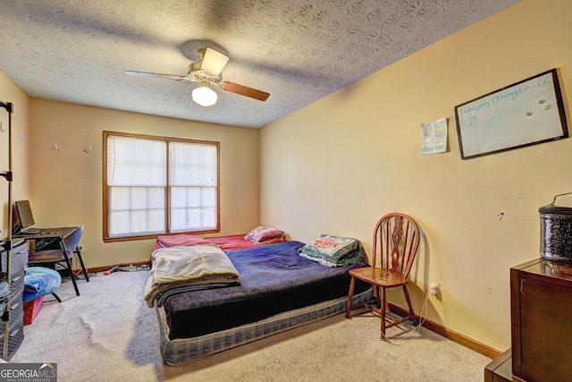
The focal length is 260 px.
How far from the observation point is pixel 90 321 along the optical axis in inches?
96.1

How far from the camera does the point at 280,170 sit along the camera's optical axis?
4.59m

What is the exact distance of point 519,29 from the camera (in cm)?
177

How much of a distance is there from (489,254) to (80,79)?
172 inches

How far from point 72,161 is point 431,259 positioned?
4812 millimetres

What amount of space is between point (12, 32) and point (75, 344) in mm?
2553

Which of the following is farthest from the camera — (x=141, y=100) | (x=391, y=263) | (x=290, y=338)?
(x=141, y=100)

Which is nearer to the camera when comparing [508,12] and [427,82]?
[508,12]

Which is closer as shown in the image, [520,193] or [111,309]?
[520,193]

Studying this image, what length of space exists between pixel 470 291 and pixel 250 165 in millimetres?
4096

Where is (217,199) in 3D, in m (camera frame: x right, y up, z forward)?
(-1.31, -0.17, 4.92)

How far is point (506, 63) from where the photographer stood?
1.83 metres

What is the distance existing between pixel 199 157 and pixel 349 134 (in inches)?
113

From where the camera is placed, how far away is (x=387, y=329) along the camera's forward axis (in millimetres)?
2301

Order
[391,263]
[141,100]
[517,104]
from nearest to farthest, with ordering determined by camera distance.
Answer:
1. [517,104]
2. [391,263]
3. [141,100]

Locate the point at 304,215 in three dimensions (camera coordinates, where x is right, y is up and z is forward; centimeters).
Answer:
(28, -37, 398)

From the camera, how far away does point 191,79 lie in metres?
2.46

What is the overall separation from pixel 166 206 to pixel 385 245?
11.8 ft

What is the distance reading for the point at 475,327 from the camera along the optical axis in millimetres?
1996

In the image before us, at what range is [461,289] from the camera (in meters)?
2.08

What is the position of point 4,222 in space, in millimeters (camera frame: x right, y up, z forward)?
(-3166, -352, 2900)

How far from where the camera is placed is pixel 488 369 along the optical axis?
1.33 m

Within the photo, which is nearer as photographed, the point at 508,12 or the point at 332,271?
the point at 508,12
